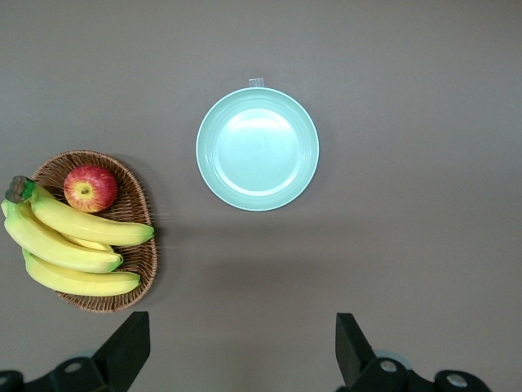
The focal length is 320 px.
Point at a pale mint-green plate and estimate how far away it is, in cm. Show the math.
Position in the image: (258, 142)
Edge pixels: (257, 87), (257, 211)
Span in pixels = 211 − 87 = 124 px
True span ≈ 19.7 cm
Distance from the camera = focal length × true span ÷ span in pixels = 320 × 19.7 ÷ 124 = 50.8 cm
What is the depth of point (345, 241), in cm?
55.1
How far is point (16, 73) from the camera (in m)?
0.519
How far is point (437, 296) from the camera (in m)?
0.562
